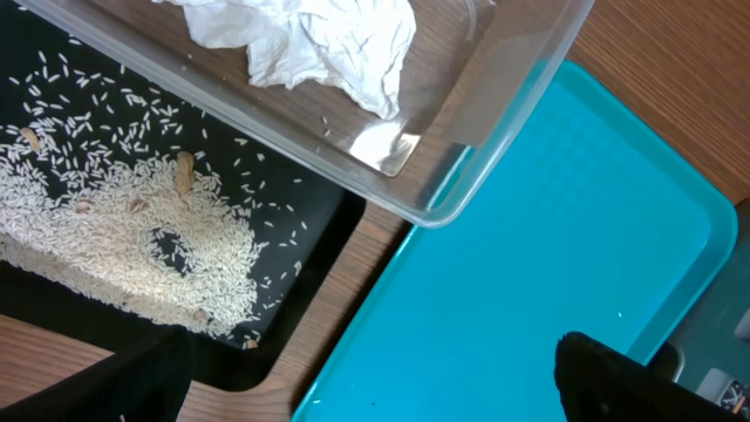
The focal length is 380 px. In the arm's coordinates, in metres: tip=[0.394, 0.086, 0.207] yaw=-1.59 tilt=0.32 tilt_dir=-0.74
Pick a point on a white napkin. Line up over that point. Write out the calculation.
White napkin: at (329, 41)
Going straight down, the gripper lands at: (316, 198)
Error right in the picture: about 0.010 m
Error up in the picture: about 0.113 m
Picture right, in the arm's axes = (cos(yaw), sin(yaw)) = (cos(-1.59), sin(-1.59)) = (-0.019, -1.000)
Picture up, in the arm's axes = (-sin(yaw), cos(yaw)) = (1.000, -0.019)
Move = error right * picture right + error up * picture up = 0.010 * (-0.019, -1.000) + 0.113 * (1.000, -0.019) = (0.113, -0.012) m
Target = tip + move = (0.394, 0.086) + (0.113, -0.012) = (0.507, 0.074) m
Distance to move = sqrt(0.113^2 + (-0.012)^2) = 0.114 m
Lined up before the move (within 0.02 m)? 0.114 >= 0.02, so no
